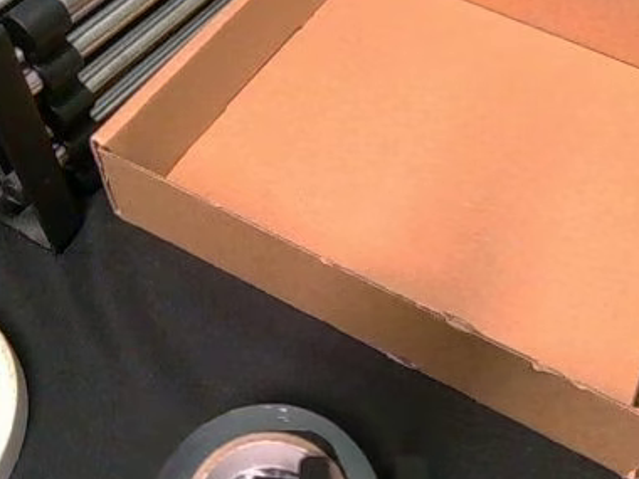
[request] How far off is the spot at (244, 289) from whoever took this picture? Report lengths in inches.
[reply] That's 9.1 inches.
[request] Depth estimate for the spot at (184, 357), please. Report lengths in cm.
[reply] It's roughly 21.6 centimeters from the lens.
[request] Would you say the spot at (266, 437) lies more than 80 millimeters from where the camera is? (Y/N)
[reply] Y
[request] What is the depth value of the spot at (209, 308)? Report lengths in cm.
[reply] Its depth is about 22.7 centimeters.
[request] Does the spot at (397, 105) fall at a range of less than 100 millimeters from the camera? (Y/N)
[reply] N
